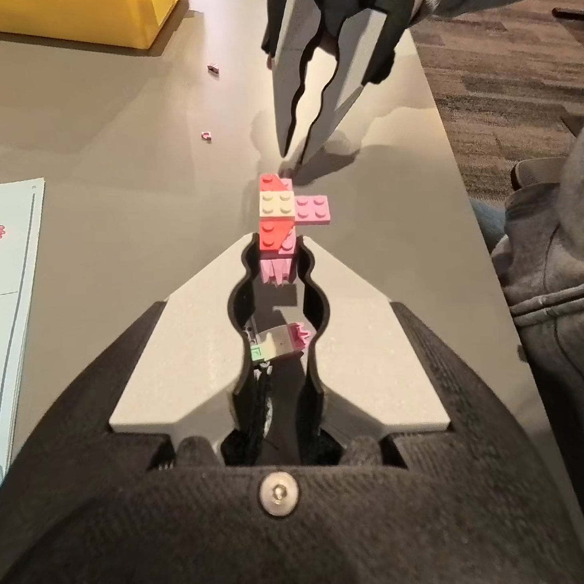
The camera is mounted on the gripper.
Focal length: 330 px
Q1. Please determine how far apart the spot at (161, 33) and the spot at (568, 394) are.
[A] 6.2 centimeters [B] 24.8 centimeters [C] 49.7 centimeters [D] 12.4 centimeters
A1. C

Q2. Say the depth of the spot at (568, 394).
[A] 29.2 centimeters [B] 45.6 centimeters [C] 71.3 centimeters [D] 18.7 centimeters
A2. D

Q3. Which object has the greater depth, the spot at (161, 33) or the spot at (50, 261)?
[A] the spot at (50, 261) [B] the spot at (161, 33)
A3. B

